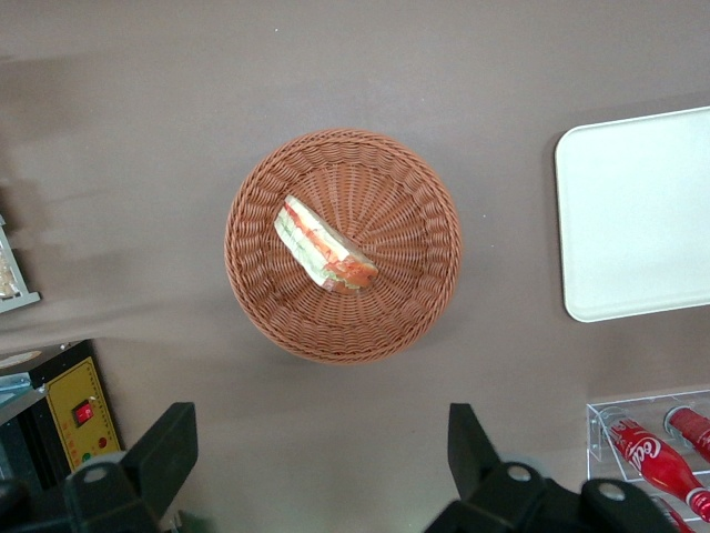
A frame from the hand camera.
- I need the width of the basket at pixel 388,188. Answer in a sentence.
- The basket at pixel 388,188 is approximately 0.293 m in width.
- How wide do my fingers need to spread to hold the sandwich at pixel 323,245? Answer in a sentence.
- The estimated width of the sandwich at pixel 323,245 is 0.057 m.
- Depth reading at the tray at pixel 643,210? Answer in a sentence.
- The tray at pixel 643,210 lies at roughly 0.578 m from the camera.
